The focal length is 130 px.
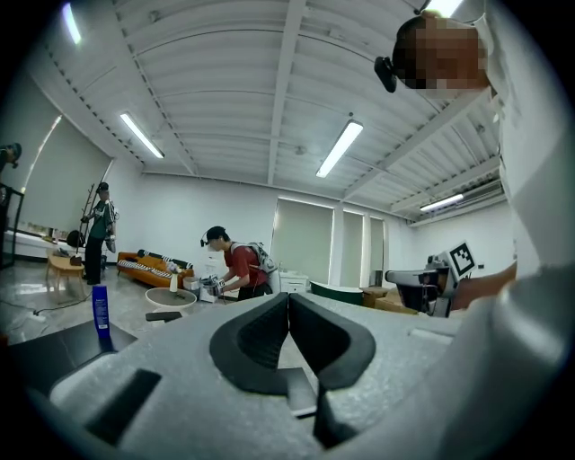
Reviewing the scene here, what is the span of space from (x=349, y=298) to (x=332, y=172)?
2.624 metres

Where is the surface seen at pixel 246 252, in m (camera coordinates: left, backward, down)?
(0.406, -1.301, 0.256)

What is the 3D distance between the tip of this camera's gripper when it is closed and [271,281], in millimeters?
1534

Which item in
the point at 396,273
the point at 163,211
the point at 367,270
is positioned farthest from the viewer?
the point at 367,270

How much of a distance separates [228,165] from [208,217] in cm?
127.8

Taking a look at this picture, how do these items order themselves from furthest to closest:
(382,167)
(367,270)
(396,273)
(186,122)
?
(367,270), (382,167), (186,122), (396,273)

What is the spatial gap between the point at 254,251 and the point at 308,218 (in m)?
2.247

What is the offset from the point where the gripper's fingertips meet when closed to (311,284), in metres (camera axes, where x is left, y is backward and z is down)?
(-0.475, -2.509, 1.134)

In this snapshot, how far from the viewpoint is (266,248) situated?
3.025 metres

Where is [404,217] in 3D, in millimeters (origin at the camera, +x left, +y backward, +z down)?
(-3835, -3636, -274)

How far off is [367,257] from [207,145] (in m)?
4.612

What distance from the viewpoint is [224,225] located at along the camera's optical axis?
2929 millimetres

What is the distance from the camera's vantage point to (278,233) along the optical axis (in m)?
3.201

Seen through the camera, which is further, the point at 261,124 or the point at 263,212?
the point at 263,212

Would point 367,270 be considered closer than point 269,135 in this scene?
No

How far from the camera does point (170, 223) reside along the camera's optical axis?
2656mm

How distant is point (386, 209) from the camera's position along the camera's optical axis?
139.05 inches

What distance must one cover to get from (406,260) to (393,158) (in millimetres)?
3564

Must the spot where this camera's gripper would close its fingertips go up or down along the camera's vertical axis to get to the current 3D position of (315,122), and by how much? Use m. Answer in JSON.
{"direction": "up", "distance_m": 1.488}

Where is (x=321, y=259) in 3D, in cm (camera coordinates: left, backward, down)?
(-84.2, -329.6, 82.9)

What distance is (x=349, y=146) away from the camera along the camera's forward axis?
1.911m

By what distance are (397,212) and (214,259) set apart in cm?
516.3

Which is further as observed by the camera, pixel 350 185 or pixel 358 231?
pixel 358 231

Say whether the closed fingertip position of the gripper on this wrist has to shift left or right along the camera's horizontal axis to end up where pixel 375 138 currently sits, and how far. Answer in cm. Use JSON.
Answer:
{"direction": "right", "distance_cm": 132.0}

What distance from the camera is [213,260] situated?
8.058 feet

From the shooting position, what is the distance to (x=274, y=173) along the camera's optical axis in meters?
2.971

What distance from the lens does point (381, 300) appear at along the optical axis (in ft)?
6.767
